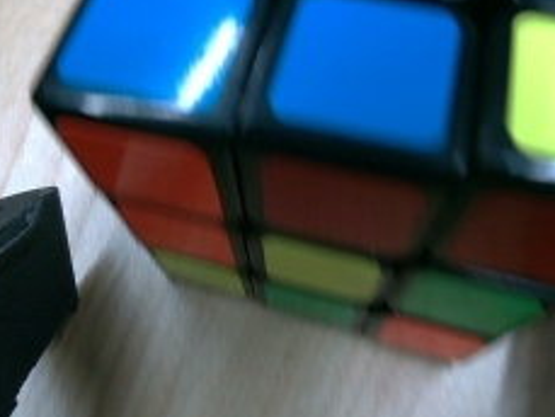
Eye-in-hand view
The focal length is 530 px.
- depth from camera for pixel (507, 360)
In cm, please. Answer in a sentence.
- I'd say 9.1 cm.
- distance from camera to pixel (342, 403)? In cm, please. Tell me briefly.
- Roughly 8.8 cm.
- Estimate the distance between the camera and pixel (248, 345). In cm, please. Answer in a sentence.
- I'd estimate 9.2 cm.
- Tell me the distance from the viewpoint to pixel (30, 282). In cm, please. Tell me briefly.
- About 7.4 cm.
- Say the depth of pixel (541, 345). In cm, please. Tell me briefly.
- 9.2 cm, roughly.
